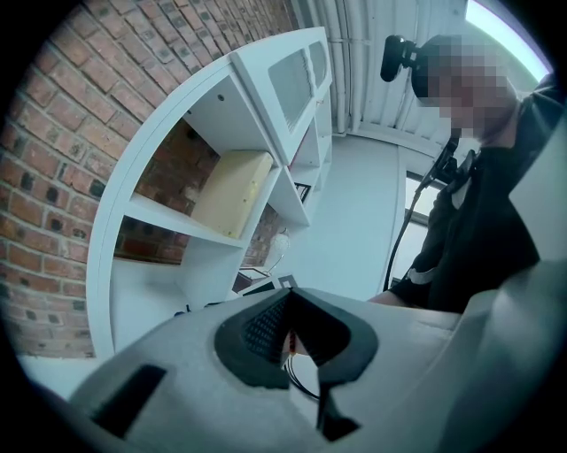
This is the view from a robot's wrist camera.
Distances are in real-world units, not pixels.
**Question:** distance between point (326, 272) and point (337, 111)?
**Answer:** 65.7in

**Question:** Point (407, 266): less than 20in from camera?
**Answer:** nope

**Question:** Please report the distance between the lens and point (326, 272).
**Answer:** 44.6in

**Question:** Farther one, point (334, 213) or point (244, 202)?
**Answer:** point (334, 213)

